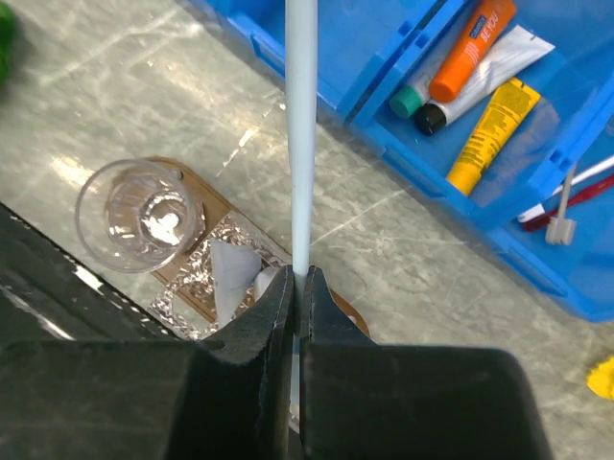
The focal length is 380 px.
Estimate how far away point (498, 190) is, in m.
0.364
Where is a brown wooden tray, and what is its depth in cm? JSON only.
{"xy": [216, 205], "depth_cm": 36.5}
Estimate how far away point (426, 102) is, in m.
0.379
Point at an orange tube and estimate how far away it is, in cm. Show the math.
Location: (493, 14)
Endpoints: (457, 39), (482, 56)
Size in the image = √((482 - 457)² + (56 - 39)²) = 30 px
True size ≈ 3.0 cm
Depth = focal length · true size / size in the image = 380 · 3.0 / 30 = 38.0 cm
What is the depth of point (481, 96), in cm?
39.3
